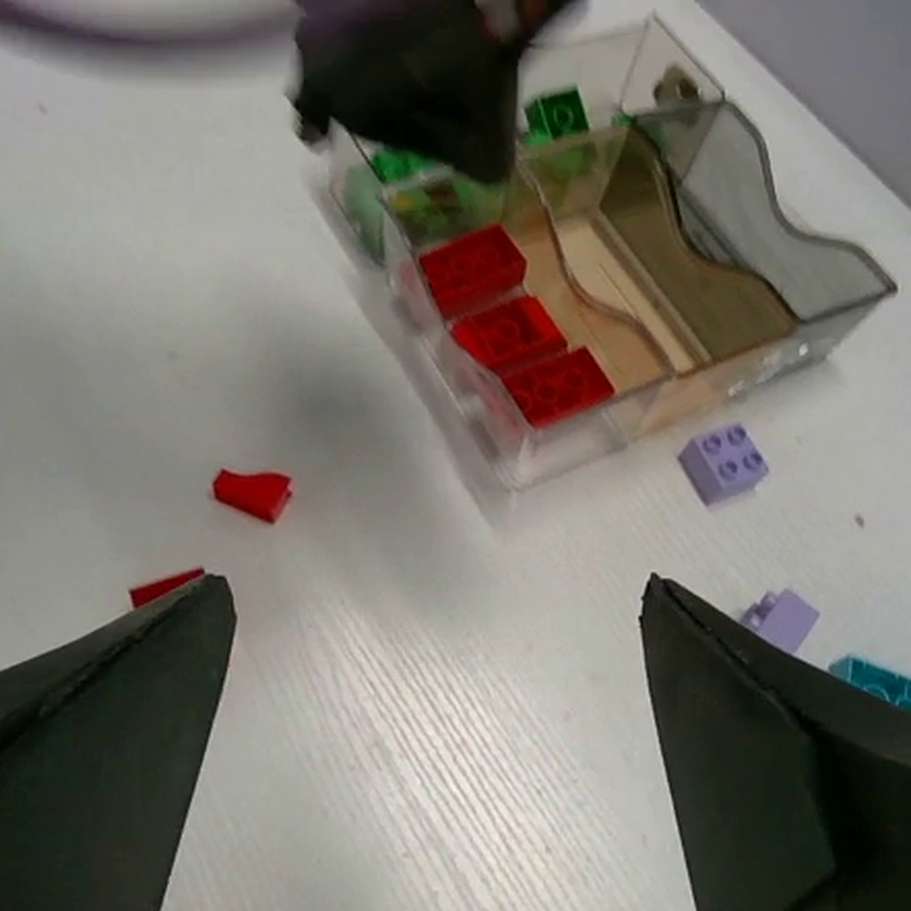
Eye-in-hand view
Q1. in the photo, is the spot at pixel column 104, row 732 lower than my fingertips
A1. yes

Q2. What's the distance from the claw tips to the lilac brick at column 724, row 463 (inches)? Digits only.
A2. 11.8

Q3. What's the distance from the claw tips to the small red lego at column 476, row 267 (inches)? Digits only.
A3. 13.0

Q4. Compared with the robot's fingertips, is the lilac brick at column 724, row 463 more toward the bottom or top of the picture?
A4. top

